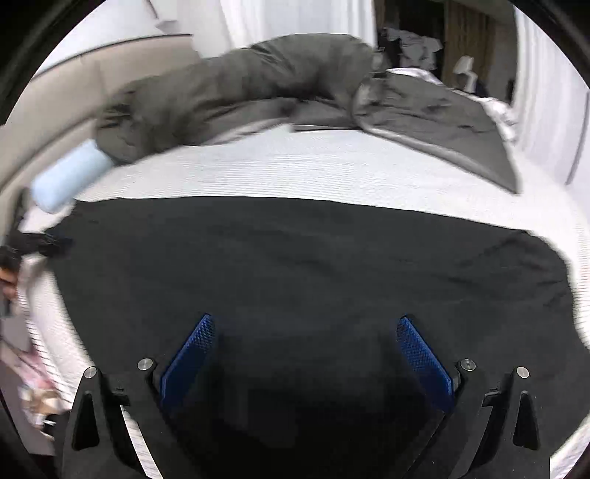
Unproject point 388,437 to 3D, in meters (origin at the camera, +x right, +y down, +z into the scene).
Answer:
(0.043, 0.094, 0.080)

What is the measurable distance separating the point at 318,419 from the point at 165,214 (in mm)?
250

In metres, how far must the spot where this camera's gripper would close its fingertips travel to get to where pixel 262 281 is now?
0.044

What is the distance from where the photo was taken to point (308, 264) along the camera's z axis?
16.7 cm

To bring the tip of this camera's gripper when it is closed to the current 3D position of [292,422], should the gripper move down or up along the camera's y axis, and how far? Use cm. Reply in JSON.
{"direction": "down", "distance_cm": 4.9}

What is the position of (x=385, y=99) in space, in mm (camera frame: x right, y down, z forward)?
(256, -474, 552)

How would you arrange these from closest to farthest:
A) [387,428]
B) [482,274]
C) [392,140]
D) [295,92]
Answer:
[387,428] → [482,274] → [392,140] → [295,92]

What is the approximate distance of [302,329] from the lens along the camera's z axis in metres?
0.130

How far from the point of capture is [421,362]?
0.258 feet

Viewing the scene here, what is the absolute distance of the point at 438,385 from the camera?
0.060m

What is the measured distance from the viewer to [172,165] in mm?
450

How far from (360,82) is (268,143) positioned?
349 millimetres

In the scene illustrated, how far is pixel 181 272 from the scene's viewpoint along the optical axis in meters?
0.164

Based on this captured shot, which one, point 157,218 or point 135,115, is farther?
point 135,115

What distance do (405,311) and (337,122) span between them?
0.570 meters

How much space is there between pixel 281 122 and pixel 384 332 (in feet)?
2.127

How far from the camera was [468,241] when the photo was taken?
18.6 centimetres

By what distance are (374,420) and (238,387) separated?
0.074m

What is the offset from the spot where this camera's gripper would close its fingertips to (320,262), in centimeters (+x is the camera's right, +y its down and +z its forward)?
(1.2, -2.9, 3.9)

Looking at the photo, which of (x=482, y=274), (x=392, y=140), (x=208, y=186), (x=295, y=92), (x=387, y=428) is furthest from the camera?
(x=295, y=92)

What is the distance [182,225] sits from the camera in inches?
8.23

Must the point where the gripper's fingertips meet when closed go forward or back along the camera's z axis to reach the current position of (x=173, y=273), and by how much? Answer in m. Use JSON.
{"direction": "forward", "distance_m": 0.034}

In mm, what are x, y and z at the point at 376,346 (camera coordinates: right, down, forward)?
(43, 55, 120)

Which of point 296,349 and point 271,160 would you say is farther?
point 271,160

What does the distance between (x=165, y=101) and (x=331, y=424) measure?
796 millimetres

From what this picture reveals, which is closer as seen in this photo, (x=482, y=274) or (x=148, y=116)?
(x=482, y=274)

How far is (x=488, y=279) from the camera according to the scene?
0.493 ft
